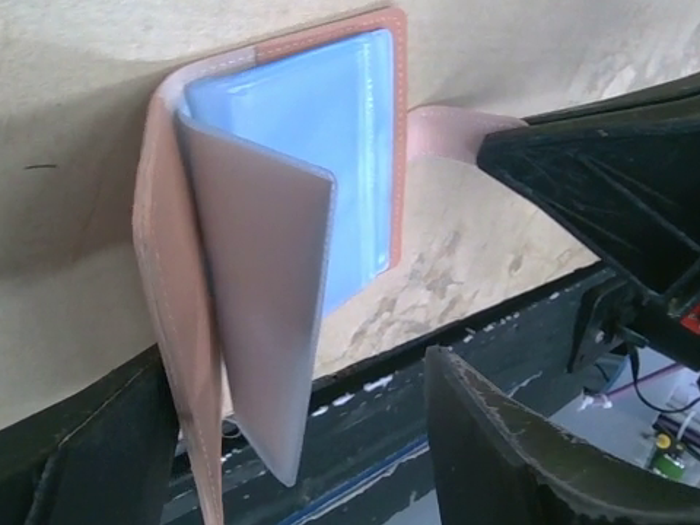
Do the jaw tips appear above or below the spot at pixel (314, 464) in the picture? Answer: Above.
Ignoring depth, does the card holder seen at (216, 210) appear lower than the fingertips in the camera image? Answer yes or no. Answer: No.
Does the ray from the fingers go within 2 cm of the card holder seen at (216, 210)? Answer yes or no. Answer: No.
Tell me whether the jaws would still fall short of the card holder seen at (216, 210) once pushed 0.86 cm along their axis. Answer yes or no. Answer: Yes.
